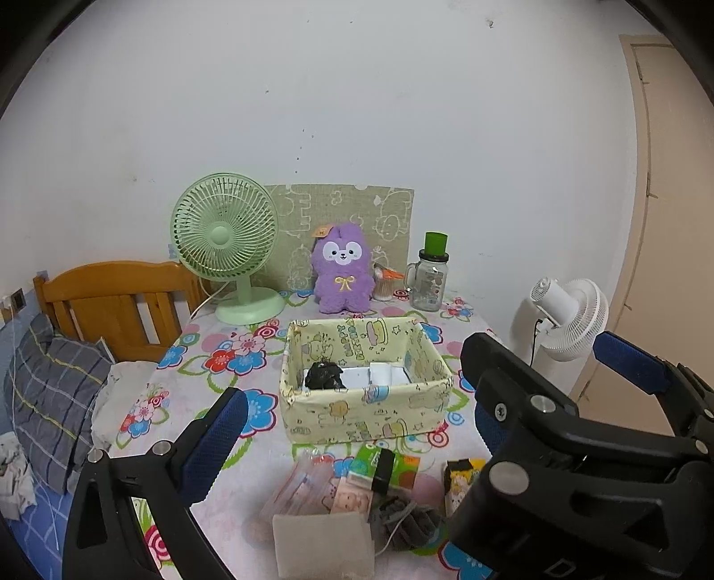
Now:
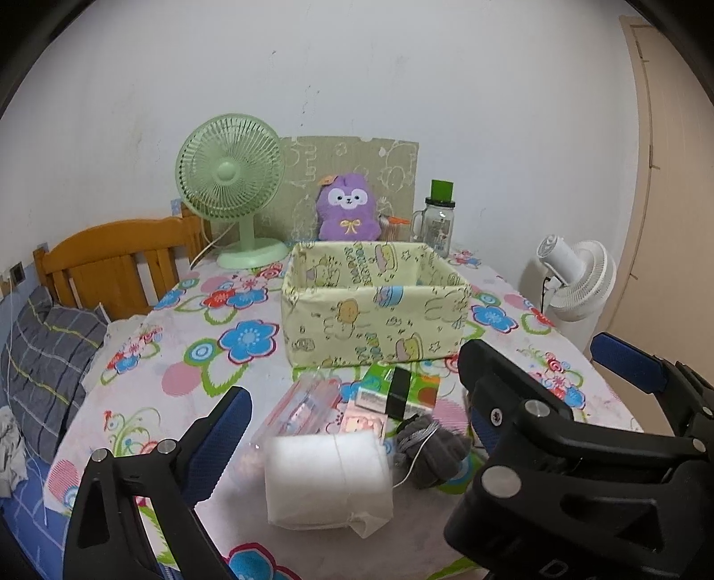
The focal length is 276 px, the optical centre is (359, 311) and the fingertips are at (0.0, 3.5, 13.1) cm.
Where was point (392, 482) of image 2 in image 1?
[374, 551]
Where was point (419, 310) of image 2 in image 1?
[404, 403]
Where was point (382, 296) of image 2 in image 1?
[369, 396]
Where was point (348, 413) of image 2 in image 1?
[340, 490]
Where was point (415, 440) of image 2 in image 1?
[393, 519]
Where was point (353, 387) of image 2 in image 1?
[345, 463]
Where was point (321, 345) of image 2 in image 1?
[316, 431]
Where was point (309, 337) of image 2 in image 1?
[306, 426]
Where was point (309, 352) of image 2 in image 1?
[306, 435]
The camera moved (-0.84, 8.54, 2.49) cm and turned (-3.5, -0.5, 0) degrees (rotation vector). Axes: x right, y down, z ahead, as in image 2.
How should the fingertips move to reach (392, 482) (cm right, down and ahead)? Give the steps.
In image 1: (374, 551)
Lens distortion: too large to triangulate
Depth ≈ 17.0 cm
Right of the camera ≈ 2.3 cm
Down from the camera ≈ 12.3 cm
Offset = (right, down, depth) − fingertips = (2.3, 12.3, 17.0) − (0.0, 3.5, 13.1) = (2.3, 8.8, 3.9) cm
Would the fingertips close on that exact spot? no
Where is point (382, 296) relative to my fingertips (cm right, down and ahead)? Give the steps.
In image 1: (369, 396)
Lens distortion: small
Without the rotation = (369, 396) rotated by (3.5, 0.5, 0) degrees = (371, 378)
Shift in y = 378 − 296 = 82 px
Pixels from centre = 378 − 311 = 67 px
Depth = (focal length × move down − pixels from centre × move ahead) ÷ shift = (276 × 8.54 − 67 × 2.49) ÷ 82 = (2357.04 − 166.83) ÷ 82 = 2190.21 ÷ 82 = 26.7 cm
Right of the camera = (x − centre x) × depth ÷ focal length = (382 − 359) × 26.7 ÷ 276 = 2.2 cm
Down from the camera = (y − centre y) × depth ÷ focal length = (296 − 311) × 26.7 ÷ 276 = -1.5 cm
Offset = (right, down, depth) − fingertips = (2.2, -1.5, 26.7) − (0.0, 3.5, 13.1) = (2.2, -5.0, 13.6) cm
Would the fingertips close on that exact spot? no
